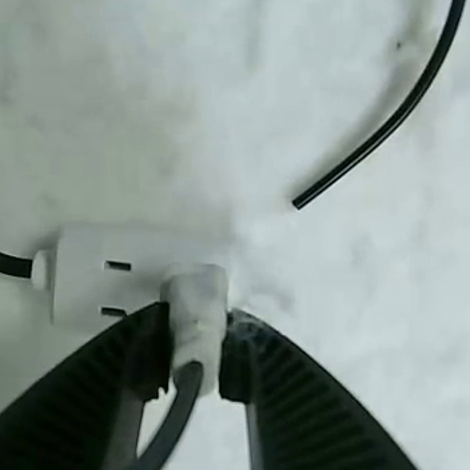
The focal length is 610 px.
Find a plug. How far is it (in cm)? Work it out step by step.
Location: (195, 297)
Opposite edges: (171, 330), (226, 330)
Size in the image = 226 − 171 = 55 px
Physical size ≈ 1.2 cm
Depth = focal length × physical size / size in the image = 610 × 1.2 / 55 = 13.3 cm
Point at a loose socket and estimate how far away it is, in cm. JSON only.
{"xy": [100, 279], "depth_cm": 16.3}
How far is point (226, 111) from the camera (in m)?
0.163
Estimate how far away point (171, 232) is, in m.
0.167
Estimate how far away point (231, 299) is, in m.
0.168
